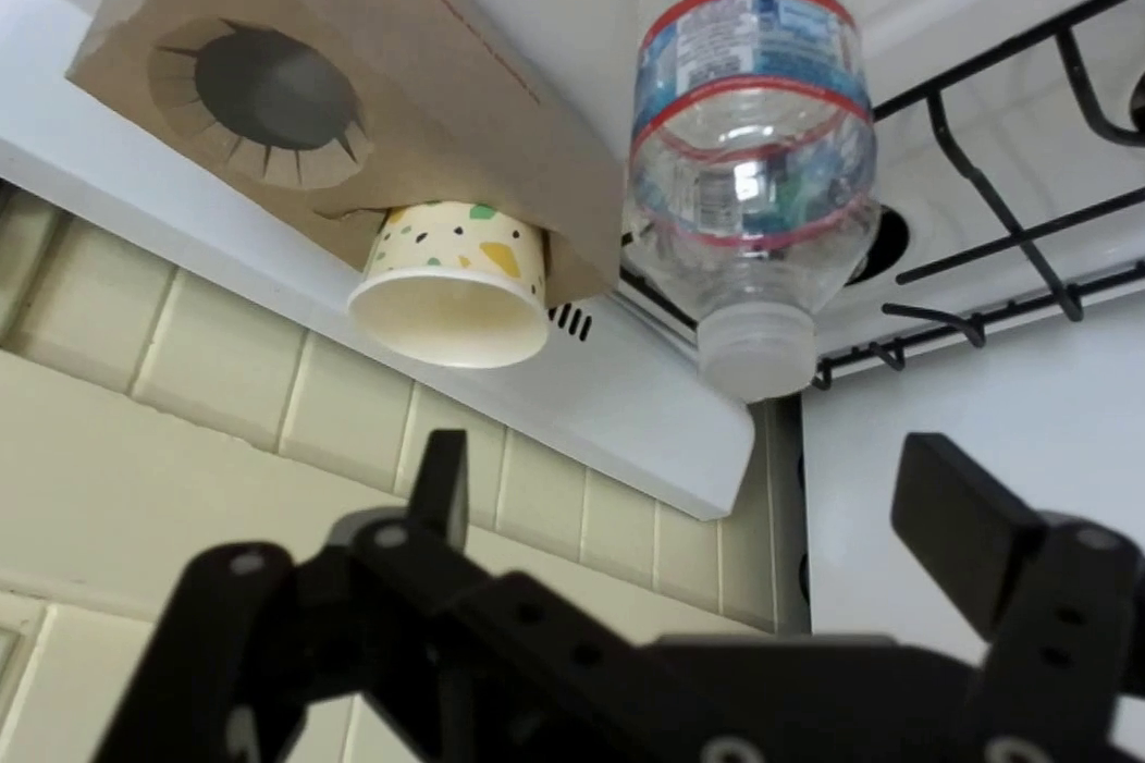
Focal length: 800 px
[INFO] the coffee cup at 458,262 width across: 8cm
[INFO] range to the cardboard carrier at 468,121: 31cm
